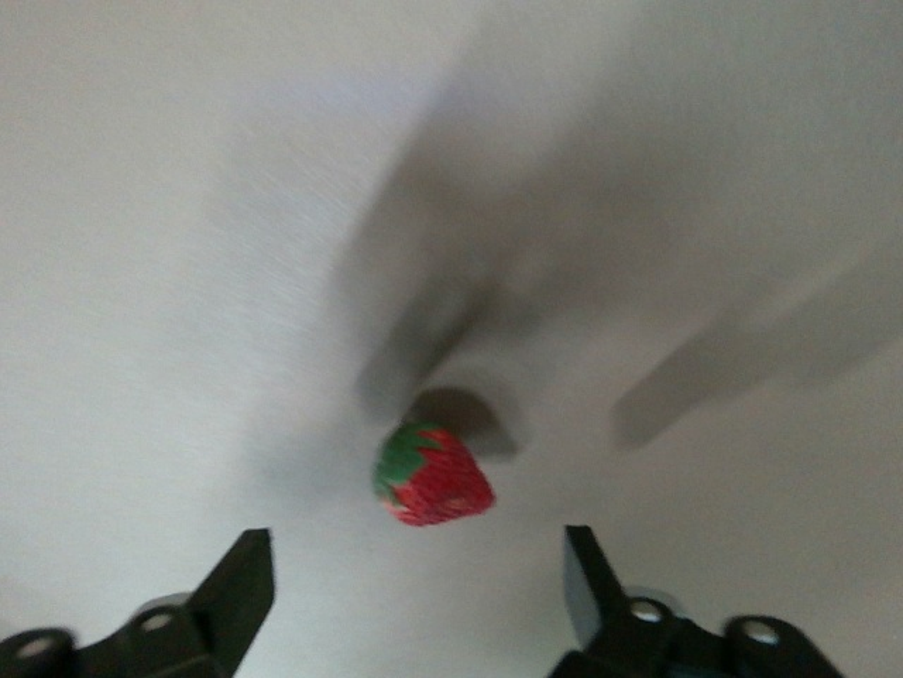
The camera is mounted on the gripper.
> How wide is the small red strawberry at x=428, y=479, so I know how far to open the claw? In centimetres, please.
3.1 cm wide.
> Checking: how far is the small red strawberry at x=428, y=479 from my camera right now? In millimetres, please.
The camera is 169 mm from the small red strawberry at x=428, y=479.
